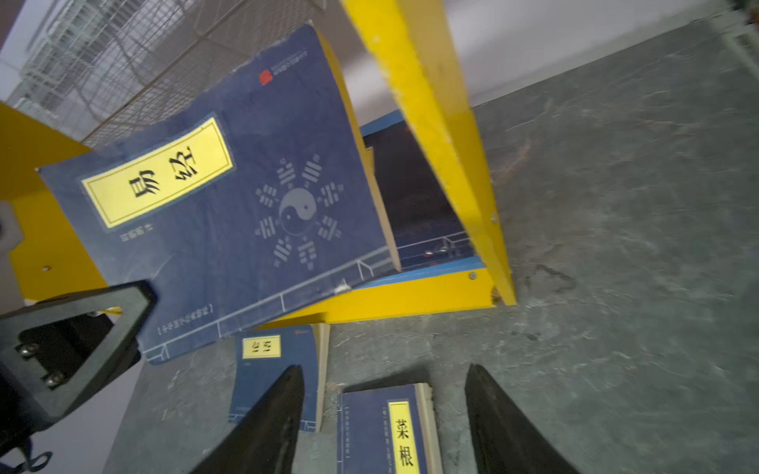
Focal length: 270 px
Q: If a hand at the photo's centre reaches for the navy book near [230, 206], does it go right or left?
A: left
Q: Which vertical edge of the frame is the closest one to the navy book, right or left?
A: left
